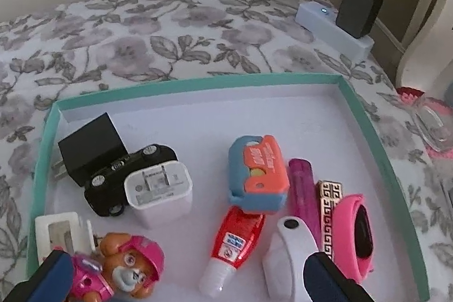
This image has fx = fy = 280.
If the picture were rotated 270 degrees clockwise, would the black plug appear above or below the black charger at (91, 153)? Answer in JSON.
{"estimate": "above"}

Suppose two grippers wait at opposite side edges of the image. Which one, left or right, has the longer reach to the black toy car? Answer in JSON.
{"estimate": "right"}

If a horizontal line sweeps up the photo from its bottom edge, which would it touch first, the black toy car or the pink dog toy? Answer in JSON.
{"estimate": "the pink dog toy"}

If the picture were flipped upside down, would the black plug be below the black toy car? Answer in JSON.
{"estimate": "yes"}

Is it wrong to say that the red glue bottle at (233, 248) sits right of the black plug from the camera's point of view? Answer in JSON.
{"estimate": "yes"}

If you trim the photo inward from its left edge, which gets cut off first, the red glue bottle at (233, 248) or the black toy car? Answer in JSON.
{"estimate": "the black toy car"}

